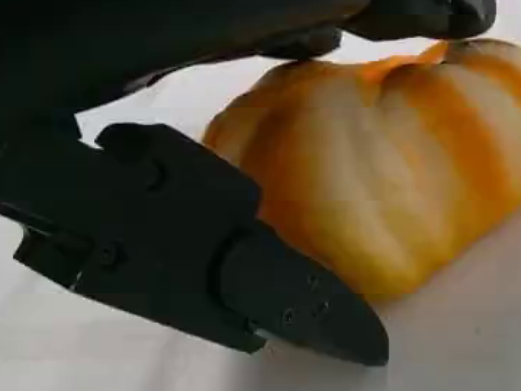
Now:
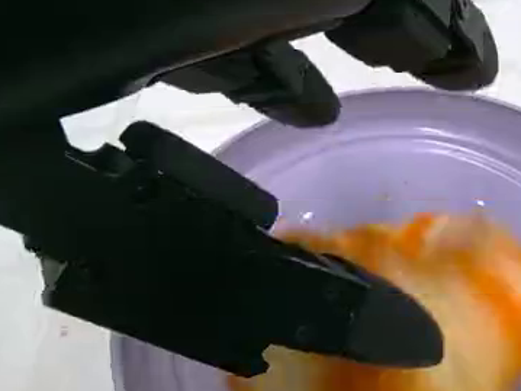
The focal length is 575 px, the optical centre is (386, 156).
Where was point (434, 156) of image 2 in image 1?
out of view
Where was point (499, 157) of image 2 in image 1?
out of view
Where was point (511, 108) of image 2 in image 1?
out of view
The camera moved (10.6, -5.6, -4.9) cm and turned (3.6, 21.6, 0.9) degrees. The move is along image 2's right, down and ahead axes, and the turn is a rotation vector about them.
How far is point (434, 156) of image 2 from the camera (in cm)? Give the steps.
In image 1: out of view, so can't triangulate
Depth by eye ≈ 26.4 cm
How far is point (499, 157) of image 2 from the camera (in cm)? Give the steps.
In image 1: out of view, so can't triangulate
Depth by eye ≈ 25.6 cm
